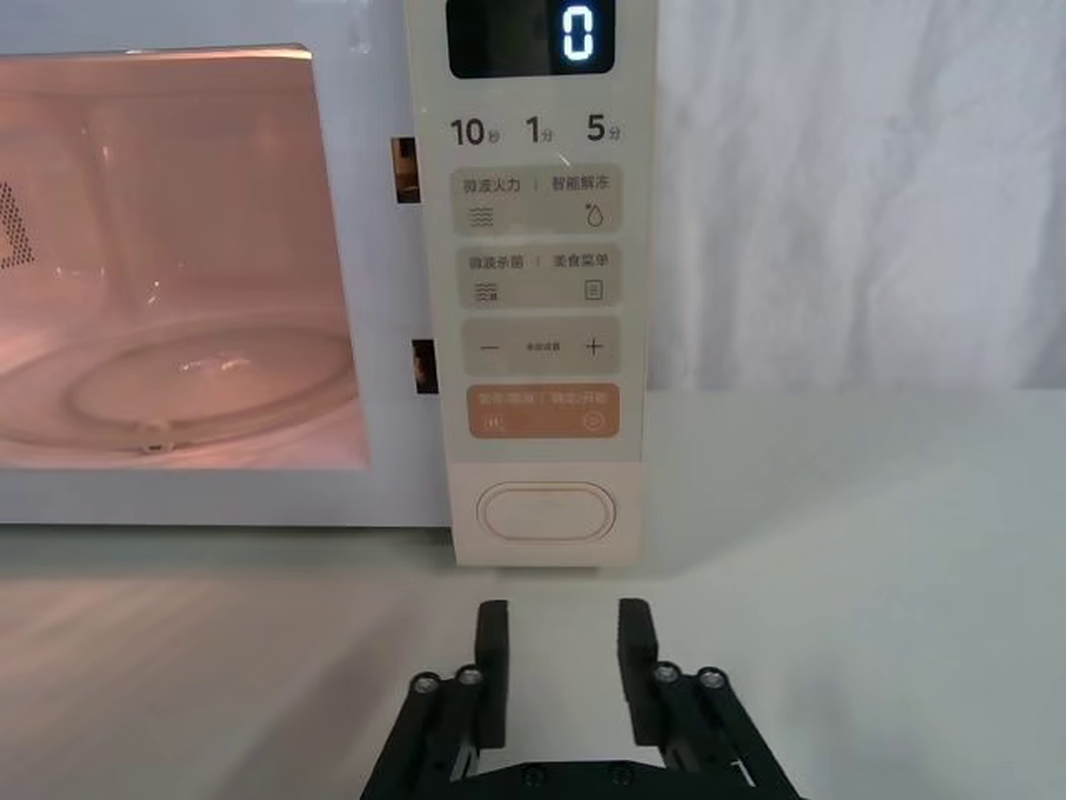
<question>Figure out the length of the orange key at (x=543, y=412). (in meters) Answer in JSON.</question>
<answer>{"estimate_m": 0.057}</answer>
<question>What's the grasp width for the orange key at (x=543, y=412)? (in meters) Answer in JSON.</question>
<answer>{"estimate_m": 0.022}</answer>
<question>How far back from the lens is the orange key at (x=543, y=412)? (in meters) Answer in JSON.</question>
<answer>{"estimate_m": 0.252}</answer>
